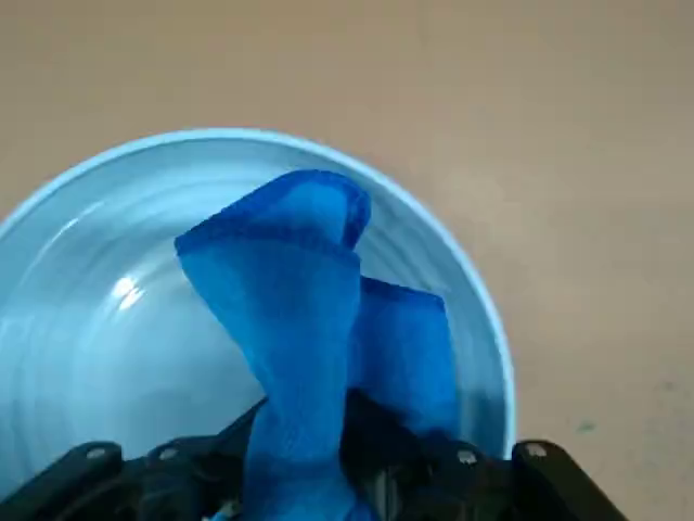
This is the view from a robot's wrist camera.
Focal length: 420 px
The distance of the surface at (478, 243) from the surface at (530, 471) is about 9.6 centimetres.
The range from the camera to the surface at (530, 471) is 9.0 centimetres.
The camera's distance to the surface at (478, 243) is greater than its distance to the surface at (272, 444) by 6.5 centimetres.
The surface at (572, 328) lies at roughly 17.2 centimetres from the camera.
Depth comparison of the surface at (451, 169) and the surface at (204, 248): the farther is the surface at (451, 169).
